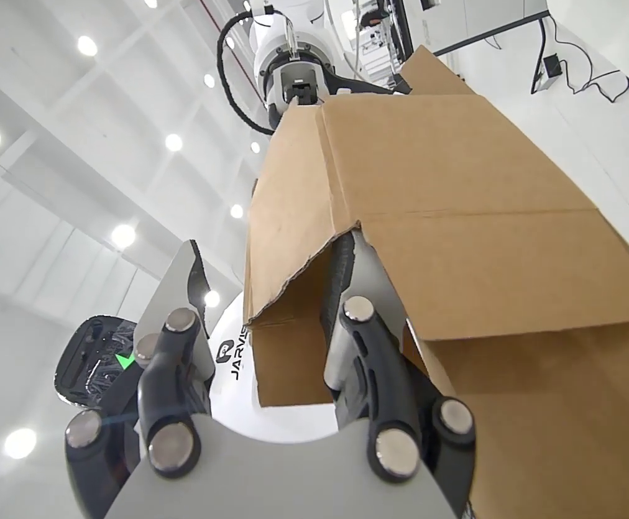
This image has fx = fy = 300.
In camera coordinates, the point at <44, 89> has a depth of 3.48 metres.
In camera coordinates, the point at <4, 255> has a depth of 3.08 metres.
In camera coordinates, the point at <4, 137> has a depth of 3.37 metres.
In camera coordinates, the point at <10, 393> has a depth of 3.02 metres.
In camera coordinates, the point at <137, 109> has a depth of 4.18 metres.
